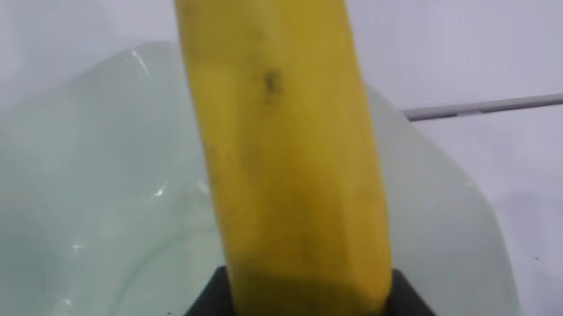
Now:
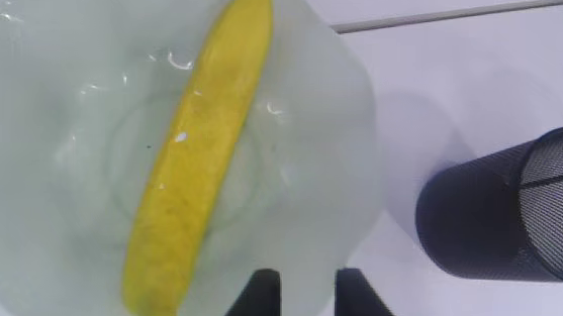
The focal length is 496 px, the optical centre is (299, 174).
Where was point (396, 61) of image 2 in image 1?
[524, 151]
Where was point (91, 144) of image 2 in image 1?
[123, 259]
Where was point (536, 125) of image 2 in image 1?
out of view
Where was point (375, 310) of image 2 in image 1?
on the gripper
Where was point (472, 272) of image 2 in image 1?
out of view
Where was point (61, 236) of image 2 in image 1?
out of view
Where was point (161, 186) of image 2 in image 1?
out of view
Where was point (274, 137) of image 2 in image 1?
hidden
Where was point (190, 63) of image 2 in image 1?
hidden
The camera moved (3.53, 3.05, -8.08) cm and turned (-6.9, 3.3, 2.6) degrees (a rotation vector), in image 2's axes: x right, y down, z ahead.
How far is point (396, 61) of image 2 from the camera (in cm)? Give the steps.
Match in image 1: (524, 151)
Lens distortion: small
Corrected for the turn = (524, 151) rotated by (6.9, -3.3, -2.6) degrees = (491, 82)
Disparity in x = 491 - 396 = 95 px
Pixels from centre = 491 - 299 = 192 px
Depth = (focal length * move right - pixels from centre * move ahead) / disparity = (496 * 3.53 - 192 * (-8.08)) / 95 = (1750.88 - (-1551.36)) / 95 = 3302.24 / 95 = 34.8 cm
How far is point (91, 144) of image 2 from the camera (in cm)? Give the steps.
Match in image 1: (123, 259)
Lens distortion: small
Corrected for the turn = (123, 259) rotated by (6.9, -3.3, -2.6) degrees = (96, 208)
Disparity in y = 208 - 144 = 64 px
Pixels from centre = 208 - 174 = 34 px
Depth = (focal length * move down - pixels from centre * move ahead) / disparity = (496 * 3.05 - 34 * (-8.08)) / 64 = (1512.8 - (-274.72)) / 64 = 1787.52 / 64 = 27.9 cm
